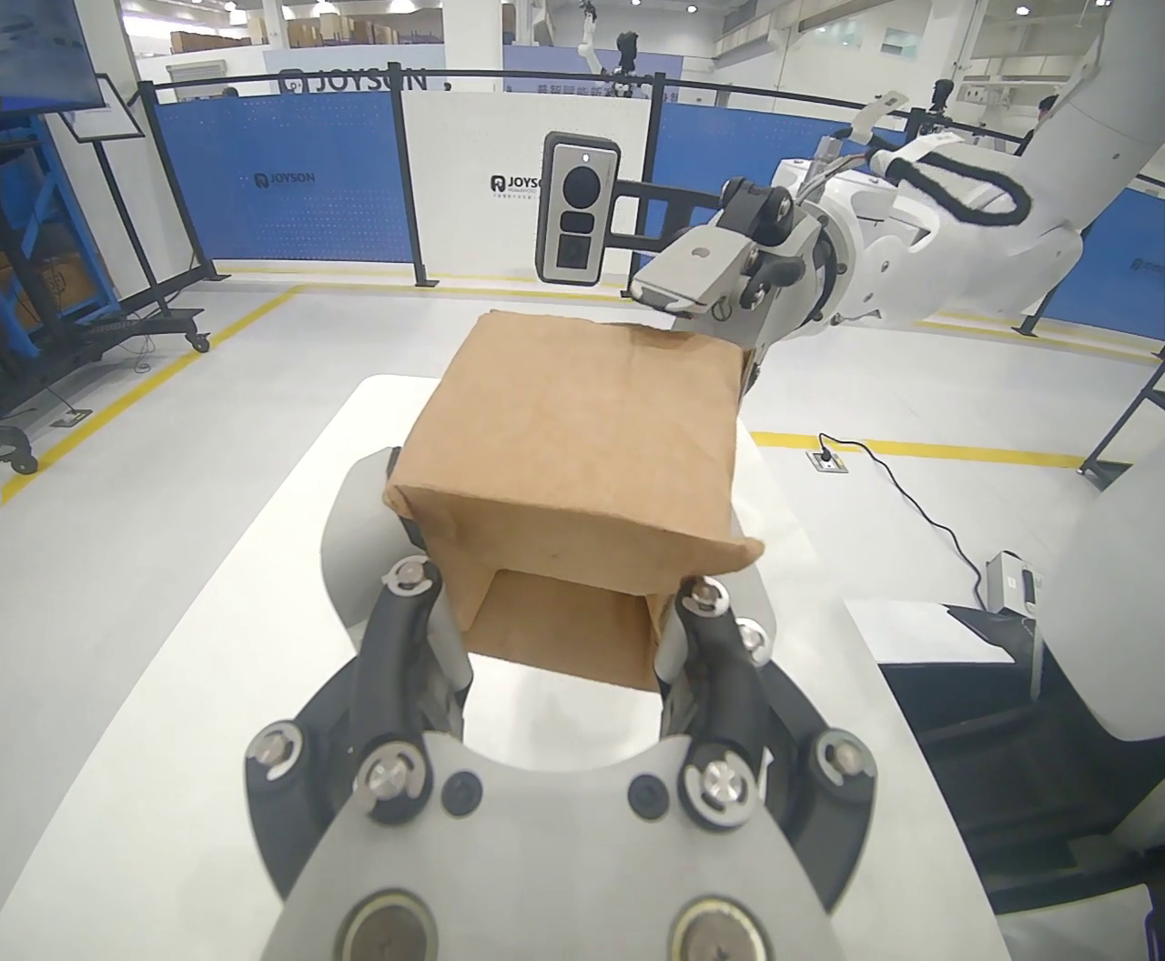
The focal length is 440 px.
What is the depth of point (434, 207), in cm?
263.9
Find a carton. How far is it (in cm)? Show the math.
Location: (572, 438)
Edge pixels: (399, 454), (733, 526)
Apparent size = sqrt((733 - 399)**2 + (526 - 454)**2) = 342 px
True size ~ 7.3 cm
Depth = focal length * true size / apparent size = 440 * 7.3 / 342 = 9.4 cm
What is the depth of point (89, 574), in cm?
107.5
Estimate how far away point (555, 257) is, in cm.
22.7
